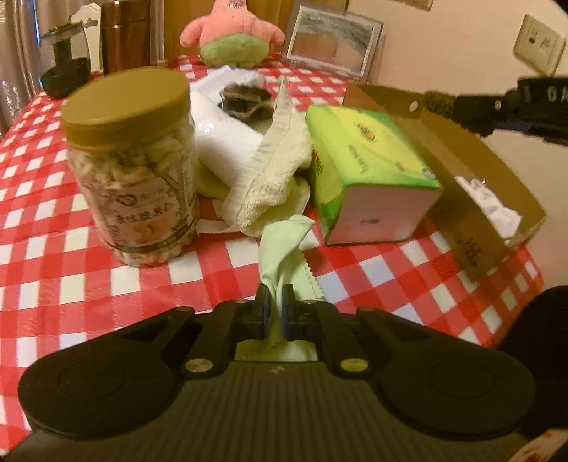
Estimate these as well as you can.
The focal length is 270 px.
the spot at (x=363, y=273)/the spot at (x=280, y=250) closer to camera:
spot at (x=280, y=250)
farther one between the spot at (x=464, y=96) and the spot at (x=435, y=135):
spot at (x=435, y=135)
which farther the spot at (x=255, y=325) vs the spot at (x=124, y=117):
spot at (x=124, y=117)
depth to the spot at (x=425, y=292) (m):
0.221
